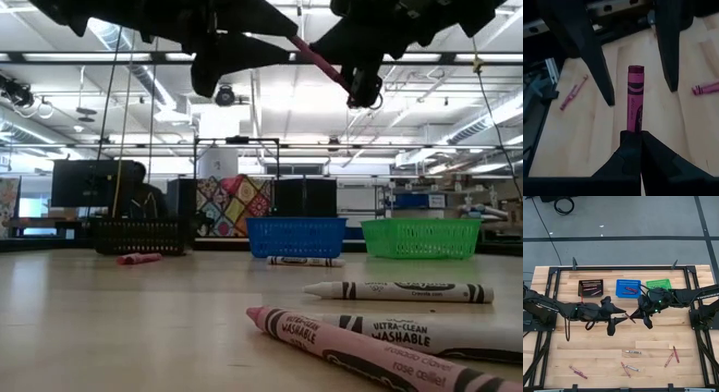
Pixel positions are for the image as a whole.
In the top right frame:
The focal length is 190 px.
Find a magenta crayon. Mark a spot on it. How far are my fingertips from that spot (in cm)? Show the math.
Where the fingertips would meet: at (641, 137), depth ≈ 10.9 cm
Magenta crayon: at (635, 98), depth ≈ 9.8 cm
Ahead = object depth − fingertip depth = 9.8 − 10.9 = -1.1 cm
Right of the fingertips ≈ -0.4 cm
Down from the fingertips ≈ -2.2 cm
Straight-line distance = √(ahead² + right² + down²) = √((-1.1)² + (-0.4)² + (-2.2)²) = 2.5 cm
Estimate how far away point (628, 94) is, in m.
0.099
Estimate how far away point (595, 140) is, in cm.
38.5
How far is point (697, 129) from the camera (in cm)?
31.0
